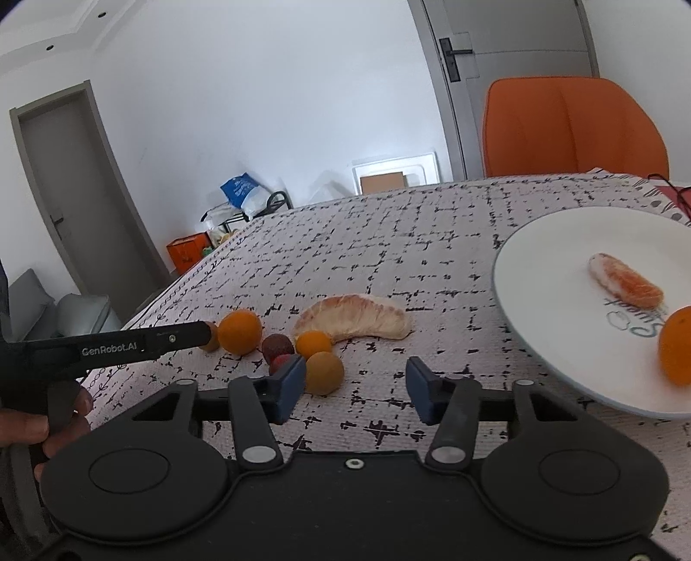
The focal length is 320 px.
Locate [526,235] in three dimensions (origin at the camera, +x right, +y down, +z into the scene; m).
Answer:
(0.126, -0.037, 0.212)

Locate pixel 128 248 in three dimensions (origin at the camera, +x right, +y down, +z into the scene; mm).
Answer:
(-1850, -300, 2147)

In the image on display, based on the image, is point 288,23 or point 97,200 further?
point 97,200

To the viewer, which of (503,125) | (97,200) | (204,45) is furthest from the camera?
(97,200)

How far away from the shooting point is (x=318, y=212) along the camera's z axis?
1.651ft

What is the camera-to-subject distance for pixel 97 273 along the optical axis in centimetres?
187.9

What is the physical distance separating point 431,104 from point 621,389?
5.239 ft

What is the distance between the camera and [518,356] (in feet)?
0.56

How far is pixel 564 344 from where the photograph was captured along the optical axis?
6.15 inches

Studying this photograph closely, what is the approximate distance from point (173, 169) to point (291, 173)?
0.99 metres

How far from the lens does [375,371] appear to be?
0.20 m

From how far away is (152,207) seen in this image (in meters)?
2.28

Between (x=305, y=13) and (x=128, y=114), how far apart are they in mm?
1617

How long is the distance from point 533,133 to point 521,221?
0.41m

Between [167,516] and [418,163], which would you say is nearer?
[167,516]

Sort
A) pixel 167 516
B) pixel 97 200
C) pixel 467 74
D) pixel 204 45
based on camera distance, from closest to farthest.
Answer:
pixel 167 516
pixel 467 74
pixel 204 45
pixel 97 200

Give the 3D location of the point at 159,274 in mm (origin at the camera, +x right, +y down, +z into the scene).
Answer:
(-1705, -91, 2434)

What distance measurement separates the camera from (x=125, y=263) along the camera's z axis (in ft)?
6.96

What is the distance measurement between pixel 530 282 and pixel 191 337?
0.23 metres

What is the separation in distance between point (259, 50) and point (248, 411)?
1966mm

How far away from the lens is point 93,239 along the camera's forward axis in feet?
6.03

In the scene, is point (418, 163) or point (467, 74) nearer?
point (467, 74)

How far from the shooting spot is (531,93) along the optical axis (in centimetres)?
53.6
